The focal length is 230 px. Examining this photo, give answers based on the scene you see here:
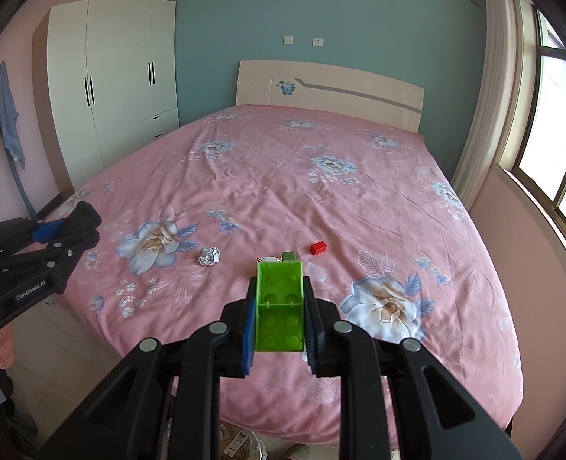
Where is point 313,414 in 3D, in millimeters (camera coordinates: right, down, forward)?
(53, 313, 290)

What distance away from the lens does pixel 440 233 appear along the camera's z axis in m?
0.66

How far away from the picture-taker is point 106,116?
4.657ft

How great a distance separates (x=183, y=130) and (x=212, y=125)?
0.22 meters

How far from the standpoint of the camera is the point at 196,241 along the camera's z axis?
0.57 metres

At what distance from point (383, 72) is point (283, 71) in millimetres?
930

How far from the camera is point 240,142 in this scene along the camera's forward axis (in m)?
1.17

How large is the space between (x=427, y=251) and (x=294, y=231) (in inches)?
16.18

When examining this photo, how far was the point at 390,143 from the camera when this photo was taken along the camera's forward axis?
1397 millimetres

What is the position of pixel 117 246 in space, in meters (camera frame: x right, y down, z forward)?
(-0.472, 0.048, 0.528)

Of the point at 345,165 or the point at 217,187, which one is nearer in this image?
the point at 217,187

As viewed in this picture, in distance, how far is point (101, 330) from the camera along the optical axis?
1.176 ft

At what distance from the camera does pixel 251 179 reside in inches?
33.15

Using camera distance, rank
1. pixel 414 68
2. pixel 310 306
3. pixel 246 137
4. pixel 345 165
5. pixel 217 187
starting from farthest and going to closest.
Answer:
pixel 414 68
pixel 246 137
pixel 345 165
pixel 217 187
pixel 310 306

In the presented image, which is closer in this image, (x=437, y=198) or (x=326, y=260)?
(x=326, y=260)

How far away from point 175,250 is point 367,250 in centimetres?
50.2

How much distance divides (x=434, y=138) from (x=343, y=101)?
0.95m

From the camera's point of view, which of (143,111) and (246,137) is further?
(143,111)

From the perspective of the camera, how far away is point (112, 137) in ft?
5.22

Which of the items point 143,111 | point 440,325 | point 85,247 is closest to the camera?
point 85,247

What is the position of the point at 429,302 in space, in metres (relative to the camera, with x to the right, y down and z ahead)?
(0.358, 0.177, 0.455)

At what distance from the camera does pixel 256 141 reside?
1.19 metres

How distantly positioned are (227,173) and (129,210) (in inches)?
15.91
